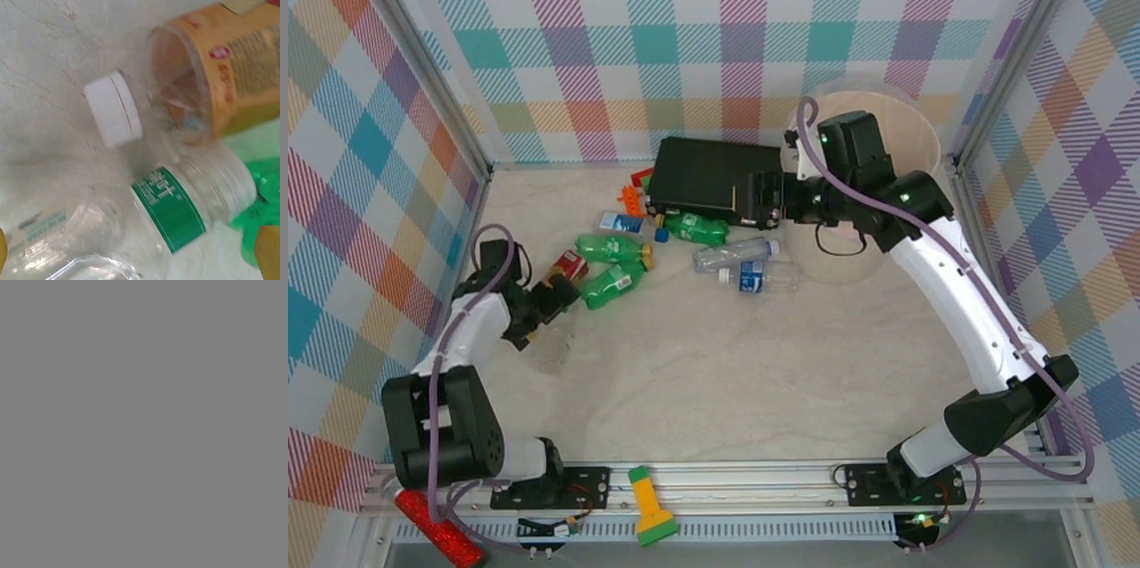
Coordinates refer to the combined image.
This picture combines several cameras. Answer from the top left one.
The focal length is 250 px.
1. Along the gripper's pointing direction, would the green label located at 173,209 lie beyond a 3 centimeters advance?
nope
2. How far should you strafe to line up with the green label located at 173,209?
right 1.9 centimeters
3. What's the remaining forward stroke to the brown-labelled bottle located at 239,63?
2.7 centimeters
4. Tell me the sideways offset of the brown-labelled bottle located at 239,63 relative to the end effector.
right 4.0 centimeters
